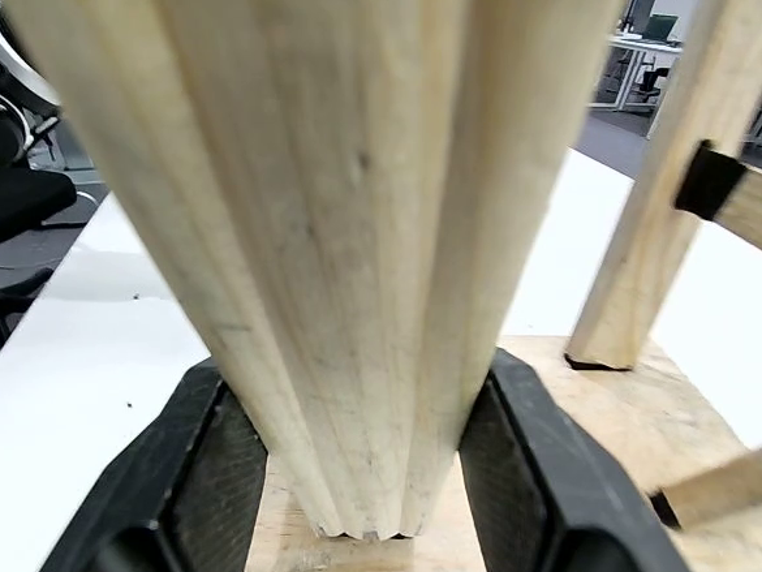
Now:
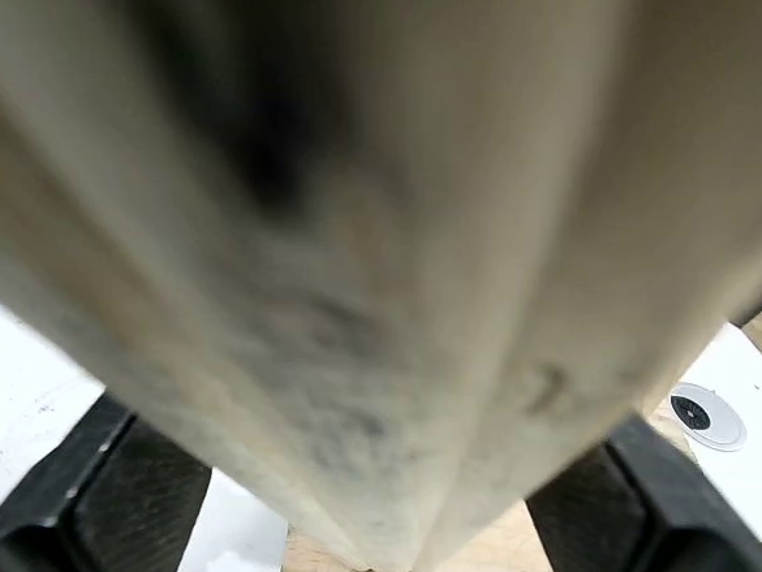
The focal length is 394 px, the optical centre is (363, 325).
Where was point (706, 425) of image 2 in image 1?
out of view
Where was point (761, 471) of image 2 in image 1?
out of view
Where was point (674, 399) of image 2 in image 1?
out of view
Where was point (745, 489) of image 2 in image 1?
out of view
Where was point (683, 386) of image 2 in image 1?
out of view
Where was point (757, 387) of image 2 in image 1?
out of view
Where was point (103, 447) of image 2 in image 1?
on the gripper
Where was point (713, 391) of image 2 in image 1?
out of view
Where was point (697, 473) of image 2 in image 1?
on the gripper
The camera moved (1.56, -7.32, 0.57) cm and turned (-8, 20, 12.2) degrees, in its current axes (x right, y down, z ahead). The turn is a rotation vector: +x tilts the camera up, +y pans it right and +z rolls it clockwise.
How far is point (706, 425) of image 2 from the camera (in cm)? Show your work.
Match in image 1: out of view, so can't triangulate
Depth by eye ≈ 29.3 cm
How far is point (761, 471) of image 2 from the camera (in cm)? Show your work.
Match in image 1: out of view, so can't triangulate
Depth by eye ≈ 27.1 cm
